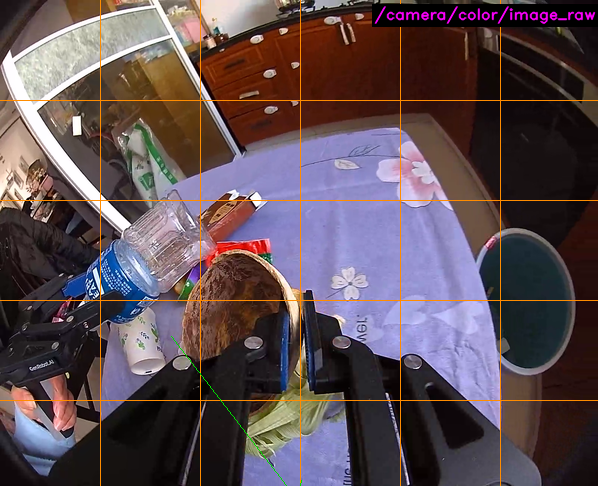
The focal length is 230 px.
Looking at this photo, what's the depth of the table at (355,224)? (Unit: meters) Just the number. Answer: 0.286
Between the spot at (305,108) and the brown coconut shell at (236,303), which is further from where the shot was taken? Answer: spot at (305,108)
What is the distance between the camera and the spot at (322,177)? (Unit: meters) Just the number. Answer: 0.357
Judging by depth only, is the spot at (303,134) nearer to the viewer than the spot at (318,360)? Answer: No.
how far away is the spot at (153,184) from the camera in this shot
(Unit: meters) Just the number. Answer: 1.024
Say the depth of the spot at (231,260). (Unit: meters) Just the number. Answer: 0.142
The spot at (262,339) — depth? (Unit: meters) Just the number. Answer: 0.079
